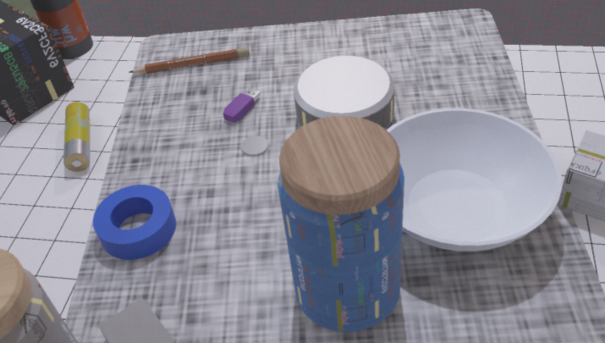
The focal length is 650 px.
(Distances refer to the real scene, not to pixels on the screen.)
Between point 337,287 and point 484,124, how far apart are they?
0.649 feet

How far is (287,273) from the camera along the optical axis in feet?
1.507

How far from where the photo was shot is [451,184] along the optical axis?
1.639ft

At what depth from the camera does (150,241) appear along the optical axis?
18.62 inches

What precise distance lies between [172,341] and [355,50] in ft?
1.142

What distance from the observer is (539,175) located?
18.39 inches

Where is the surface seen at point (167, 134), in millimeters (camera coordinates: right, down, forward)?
(-118, -33, 575)

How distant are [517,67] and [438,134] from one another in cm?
14.5

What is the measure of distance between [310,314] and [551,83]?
31.8 cm

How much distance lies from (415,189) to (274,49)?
9.21 inches

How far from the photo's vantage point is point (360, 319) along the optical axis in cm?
40.7

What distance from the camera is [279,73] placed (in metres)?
0.624

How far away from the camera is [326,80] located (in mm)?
552

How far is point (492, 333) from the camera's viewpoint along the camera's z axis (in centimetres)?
41.3

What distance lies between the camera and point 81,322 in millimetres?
446

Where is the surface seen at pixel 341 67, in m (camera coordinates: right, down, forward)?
(0.034, -0.090, 0.564)

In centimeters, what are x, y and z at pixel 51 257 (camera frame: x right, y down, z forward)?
(-18.8, 6.4, 48.8)
